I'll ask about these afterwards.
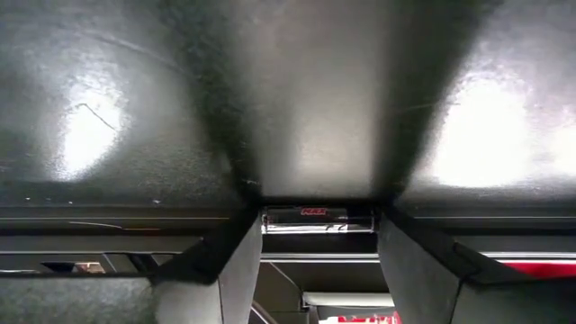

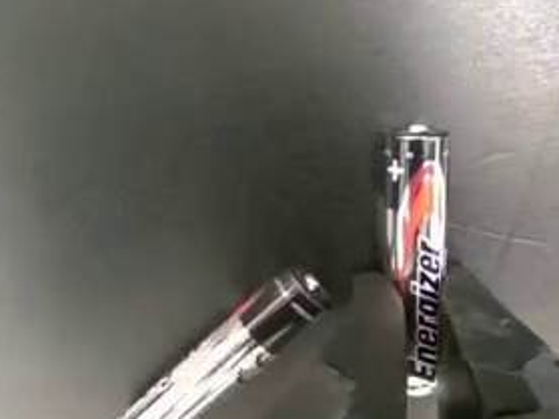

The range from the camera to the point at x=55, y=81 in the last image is 0.106 m.
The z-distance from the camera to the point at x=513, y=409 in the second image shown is 0.061 m.
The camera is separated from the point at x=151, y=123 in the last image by 0.107 m.
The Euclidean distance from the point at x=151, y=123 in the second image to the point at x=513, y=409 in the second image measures 0.071 m.
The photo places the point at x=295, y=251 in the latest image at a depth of 0.111 m.
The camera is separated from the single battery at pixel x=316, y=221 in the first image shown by 0.099 m.
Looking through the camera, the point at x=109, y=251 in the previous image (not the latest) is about 0.109 m away.
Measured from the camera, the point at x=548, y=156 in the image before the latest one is 0.073 m away.
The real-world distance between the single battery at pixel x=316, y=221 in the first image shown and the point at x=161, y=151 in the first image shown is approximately 0.054 m.
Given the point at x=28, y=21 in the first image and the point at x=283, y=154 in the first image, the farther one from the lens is the point at x=283, y=154 in the first image.
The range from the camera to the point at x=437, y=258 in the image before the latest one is 0.064 m.
